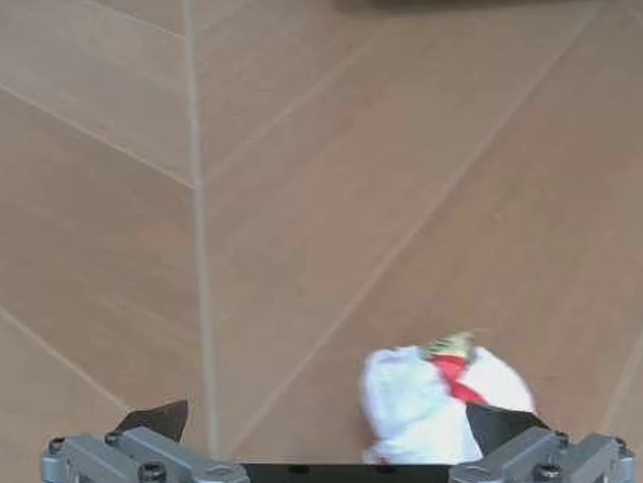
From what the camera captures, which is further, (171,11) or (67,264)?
(171,11)

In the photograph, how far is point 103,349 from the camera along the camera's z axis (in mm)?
316

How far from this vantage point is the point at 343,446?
0.282m

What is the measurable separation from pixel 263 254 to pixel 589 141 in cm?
25.5

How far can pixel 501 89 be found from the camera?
477 mm

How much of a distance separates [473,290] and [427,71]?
22.2cm

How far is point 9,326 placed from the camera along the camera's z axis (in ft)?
1.067

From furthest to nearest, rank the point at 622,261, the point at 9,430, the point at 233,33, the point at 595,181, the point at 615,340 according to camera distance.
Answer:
the point at 233,33
the point at 595,181
the point at 622,261
the point at 615,340
the point at 9,430

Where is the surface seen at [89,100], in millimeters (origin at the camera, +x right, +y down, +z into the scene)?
(-184, -112, 467)

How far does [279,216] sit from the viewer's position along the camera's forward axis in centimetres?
38.3

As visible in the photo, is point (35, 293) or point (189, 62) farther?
point (189, 62)

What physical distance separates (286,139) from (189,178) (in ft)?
0.254

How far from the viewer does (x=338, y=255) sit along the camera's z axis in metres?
0.362

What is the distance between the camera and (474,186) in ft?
1.326

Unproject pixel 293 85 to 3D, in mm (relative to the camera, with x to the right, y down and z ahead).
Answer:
(-23, -125, 479)

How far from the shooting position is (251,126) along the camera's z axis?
446mm

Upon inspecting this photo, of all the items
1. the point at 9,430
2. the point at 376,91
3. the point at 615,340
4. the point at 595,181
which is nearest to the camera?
the point at 9,430

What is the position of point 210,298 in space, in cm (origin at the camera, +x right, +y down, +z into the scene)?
(-6.5, 3.3, 34.0)

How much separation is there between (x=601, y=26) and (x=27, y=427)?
0.549 metres

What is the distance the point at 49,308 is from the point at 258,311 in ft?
0.401

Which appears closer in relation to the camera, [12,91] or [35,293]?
[35,293]

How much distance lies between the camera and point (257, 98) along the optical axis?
469 millimetres

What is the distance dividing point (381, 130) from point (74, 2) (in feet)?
1.133
